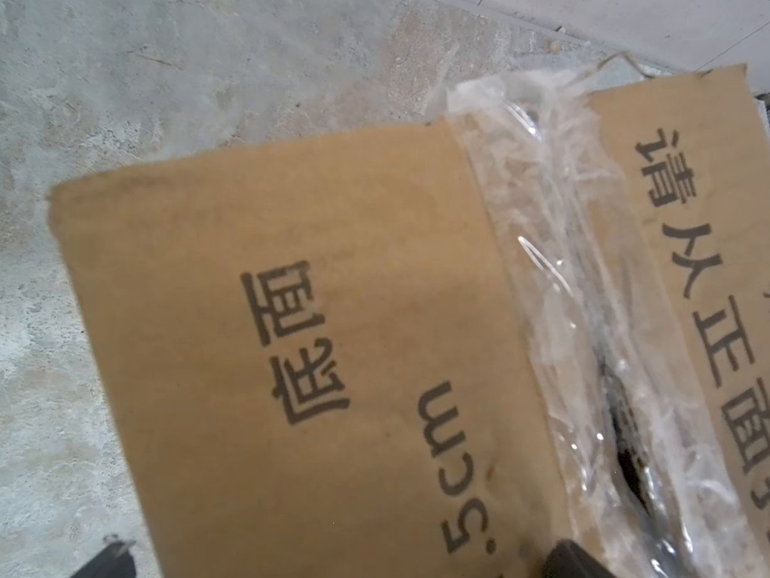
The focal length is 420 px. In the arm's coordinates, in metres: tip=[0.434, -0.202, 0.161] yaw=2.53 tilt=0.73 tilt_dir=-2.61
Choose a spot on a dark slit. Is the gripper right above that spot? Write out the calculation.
Dark slit: pixel (629, 463)
Spot straight below the gripper: (334, 567)
Error right in the picture ≈ 0.065 m
Error up in the picture ≈ 0.020 m
Picture right, in the arm's axes = (cos(yaw), sin(yaw)) = (cos(2.53), sin(2.53)) = (-0.819, 0.574)
Picture up, in the arm's axes = (-sin(yaw), cos(yaw)) = (-0.574, -0.819)
Move = error right × picture right + error up × picture up = 0.065 × (-0.819, 0.574) + 0.020 × (-0.574, -0.819) = (-0.065, 0.021) m
Goal = tip + move = (0.434, -0.202) + (-0.065, 0.021) = (0.369, -0.181) m
Length of the move = √((-0.065)² + 0.021²) = 0.068 m
Lined up (within 0.02 m)? 0.068 ≥ 0.02, so no
